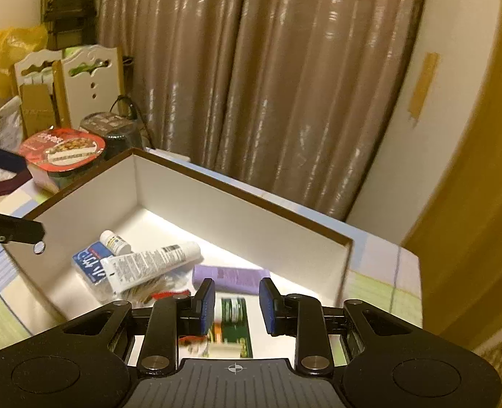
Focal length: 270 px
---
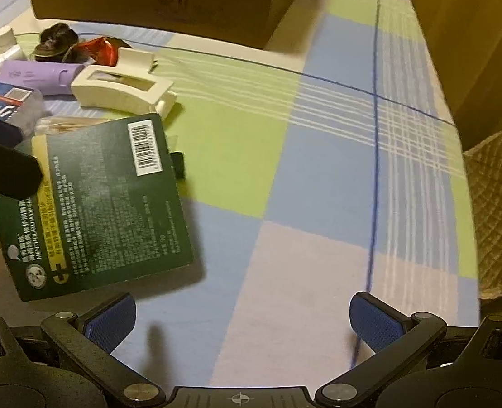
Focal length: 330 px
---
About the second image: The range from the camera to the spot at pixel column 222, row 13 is thirty centimetres.
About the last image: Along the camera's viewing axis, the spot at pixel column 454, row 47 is sixty-four centimetres out.
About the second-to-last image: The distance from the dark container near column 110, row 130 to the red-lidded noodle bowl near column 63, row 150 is eleven centimetres.
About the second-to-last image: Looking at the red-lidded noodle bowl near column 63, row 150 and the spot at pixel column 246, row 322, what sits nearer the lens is the spot at pixel column 246, row 322.
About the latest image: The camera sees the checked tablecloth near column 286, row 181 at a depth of twenty-three centimetres.
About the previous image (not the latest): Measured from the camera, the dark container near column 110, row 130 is forty-seven centimetres away.
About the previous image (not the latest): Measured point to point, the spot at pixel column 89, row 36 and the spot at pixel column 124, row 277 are one hundred ninety-eight centimetres apart.
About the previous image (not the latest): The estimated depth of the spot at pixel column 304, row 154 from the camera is one hundred forty-one centimetres.
